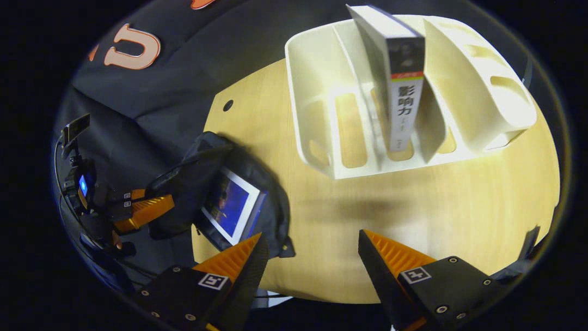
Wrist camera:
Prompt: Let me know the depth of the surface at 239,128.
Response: 51.3 centimetres

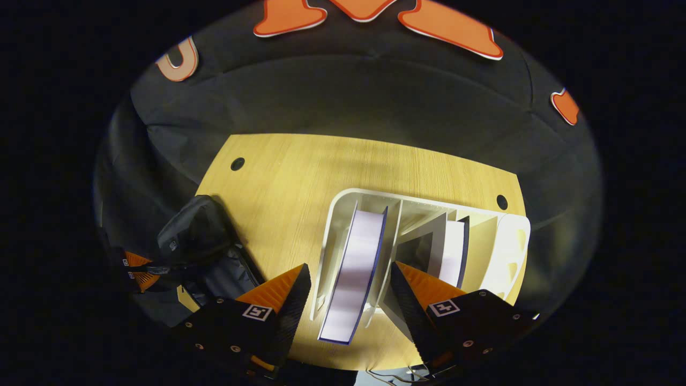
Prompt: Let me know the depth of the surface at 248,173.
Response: 46.7 centimetres

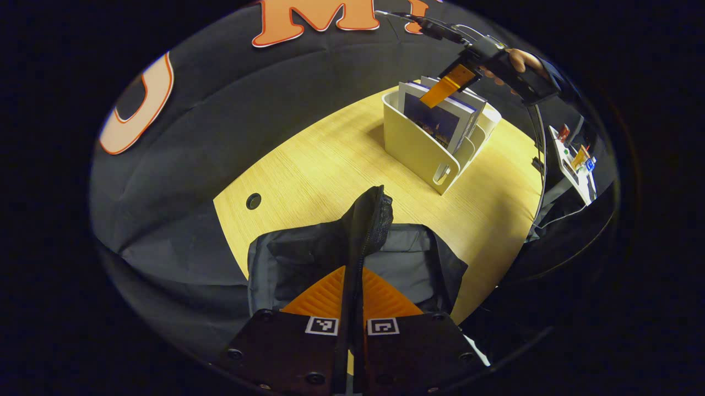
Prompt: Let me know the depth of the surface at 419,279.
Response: 30.4 centimetres

